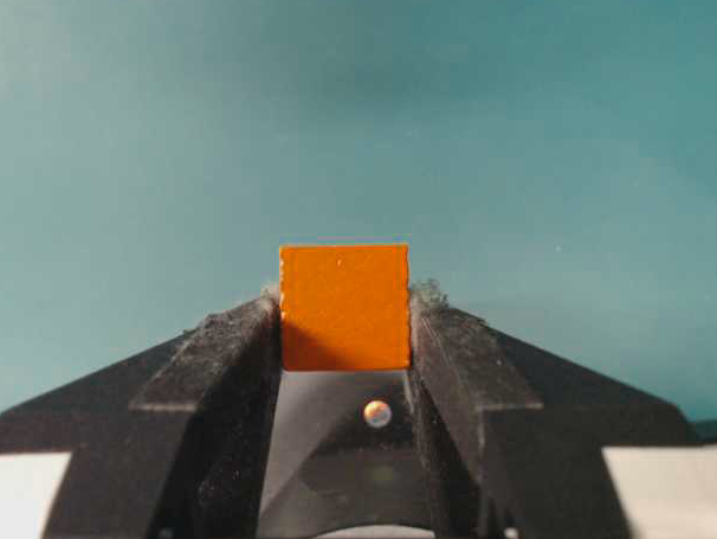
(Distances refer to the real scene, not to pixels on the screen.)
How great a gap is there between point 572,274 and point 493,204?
1.73 inches

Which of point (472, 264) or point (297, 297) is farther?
point (472, 264)

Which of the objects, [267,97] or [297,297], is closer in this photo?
[297,297]

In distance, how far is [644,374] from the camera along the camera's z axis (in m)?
0.323

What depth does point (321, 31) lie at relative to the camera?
323mm

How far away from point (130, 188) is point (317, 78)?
3.59 inches

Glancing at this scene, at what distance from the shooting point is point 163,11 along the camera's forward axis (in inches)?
12.71

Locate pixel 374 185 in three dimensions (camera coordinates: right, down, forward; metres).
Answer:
(0.007, -0.035, 0.323)

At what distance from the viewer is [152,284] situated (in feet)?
1.064

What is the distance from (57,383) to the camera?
326 mm

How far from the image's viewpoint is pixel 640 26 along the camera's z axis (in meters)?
0.322

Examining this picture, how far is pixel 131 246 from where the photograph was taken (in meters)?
0.324

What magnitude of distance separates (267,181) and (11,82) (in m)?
0.116

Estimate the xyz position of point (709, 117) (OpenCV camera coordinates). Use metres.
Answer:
(0.146, -0.063, 0.322)

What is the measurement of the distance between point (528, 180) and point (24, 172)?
0.696 feet

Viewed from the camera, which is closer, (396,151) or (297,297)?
(297,297)

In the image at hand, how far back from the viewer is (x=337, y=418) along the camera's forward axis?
308 millimetres

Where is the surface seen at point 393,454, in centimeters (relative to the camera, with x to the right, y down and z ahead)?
(1.4, 7.3, 30.5)

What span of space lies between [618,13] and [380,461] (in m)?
0.208

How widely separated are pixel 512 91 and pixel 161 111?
5.80 inches

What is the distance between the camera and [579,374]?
0.338 ft
